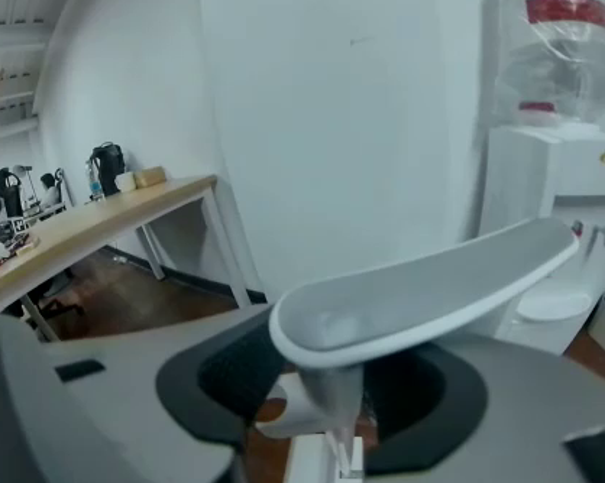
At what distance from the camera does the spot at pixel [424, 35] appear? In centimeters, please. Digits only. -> 23.2
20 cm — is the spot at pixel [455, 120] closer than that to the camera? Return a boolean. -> False
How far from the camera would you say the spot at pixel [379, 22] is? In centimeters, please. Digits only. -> 24.7
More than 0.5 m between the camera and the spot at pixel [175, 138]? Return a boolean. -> True
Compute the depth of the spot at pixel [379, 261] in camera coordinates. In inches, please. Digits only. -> 20.0
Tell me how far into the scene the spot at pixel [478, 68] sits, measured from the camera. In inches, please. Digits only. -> 13.6
